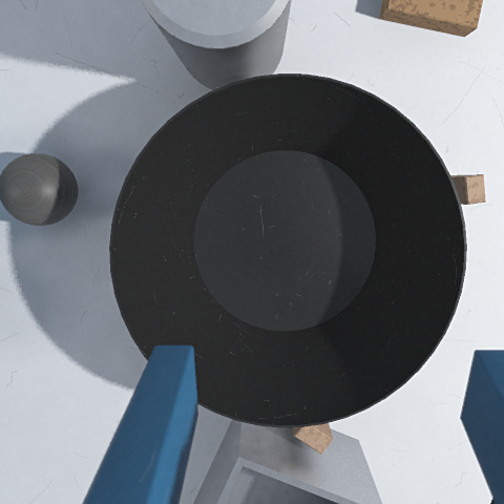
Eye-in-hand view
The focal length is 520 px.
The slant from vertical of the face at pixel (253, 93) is 20°.
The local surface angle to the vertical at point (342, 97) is 19°.
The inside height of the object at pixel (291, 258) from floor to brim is 6.9 centimetres.
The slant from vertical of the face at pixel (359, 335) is 28°.
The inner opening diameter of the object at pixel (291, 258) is 18.1 centimetres.
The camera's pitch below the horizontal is 82°.
